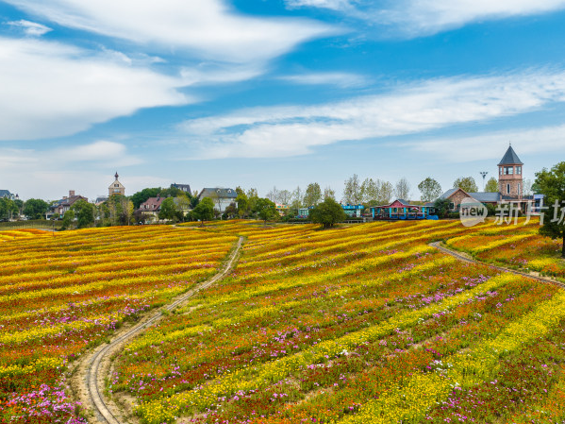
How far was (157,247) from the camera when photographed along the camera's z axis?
6027 cm

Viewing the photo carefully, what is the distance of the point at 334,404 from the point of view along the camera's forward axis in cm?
1407

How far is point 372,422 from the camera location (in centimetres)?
1295

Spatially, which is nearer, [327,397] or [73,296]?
[327,397]

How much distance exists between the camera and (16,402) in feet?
48.5

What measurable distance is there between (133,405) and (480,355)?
16602mm

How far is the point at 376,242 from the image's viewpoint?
52253 mm

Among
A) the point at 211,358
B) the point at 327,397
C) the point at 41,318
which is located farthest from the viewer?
the point at 41,318

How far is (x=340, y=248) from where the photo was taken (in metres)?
48.6

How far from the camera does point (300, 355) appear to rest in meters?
18.3

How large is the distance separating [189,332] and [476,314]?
18.7m

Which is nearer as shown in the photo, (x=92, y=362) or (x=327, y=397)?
(x=327, y=397)

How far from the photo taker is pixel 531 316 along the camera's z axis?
21928 mm

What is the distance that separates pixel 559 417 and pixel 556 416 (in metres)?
0.18

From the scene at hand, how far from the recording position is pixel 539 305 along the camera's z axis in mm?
23877

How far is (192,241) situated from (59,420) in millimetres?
54845

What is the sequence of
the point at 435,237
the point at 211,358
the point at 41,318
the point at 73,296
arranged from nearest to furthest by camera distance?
the point at 211,358 → the point at 41,318 → the point at 73,296 → the point at 435,237

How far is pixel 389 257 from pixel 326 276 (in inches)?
400

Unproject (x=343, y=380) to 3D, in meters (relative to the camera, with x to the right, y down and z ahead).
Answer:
(2.84, 7.75, 15.89)

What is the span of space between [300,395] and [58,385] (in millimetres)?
11308

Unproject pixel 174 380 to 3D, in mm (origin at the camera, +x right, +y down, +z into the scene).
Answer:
(-5071, 7965, 16554)

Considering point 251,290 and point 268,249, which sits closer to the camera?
point 251,290

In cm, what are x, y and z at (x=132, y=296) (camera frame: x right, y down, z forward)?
(-1279, 730, 3002)
